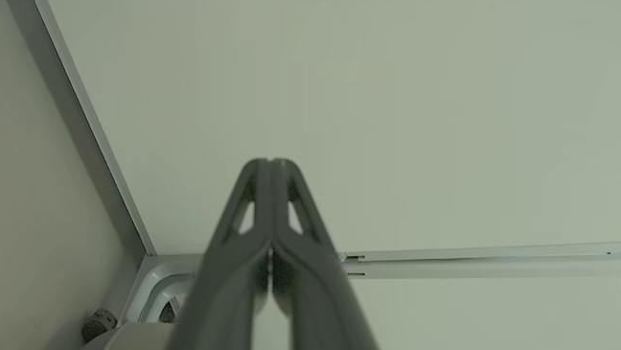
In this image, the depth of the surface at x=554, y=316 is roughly 39.1 in.
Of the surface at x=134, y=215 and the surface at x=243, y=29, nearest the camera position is the surface at x=243, y=29.
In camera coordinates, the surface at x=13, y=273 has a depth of 25.1 in.
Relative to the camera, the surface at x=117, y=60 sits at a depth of 26.4 in.
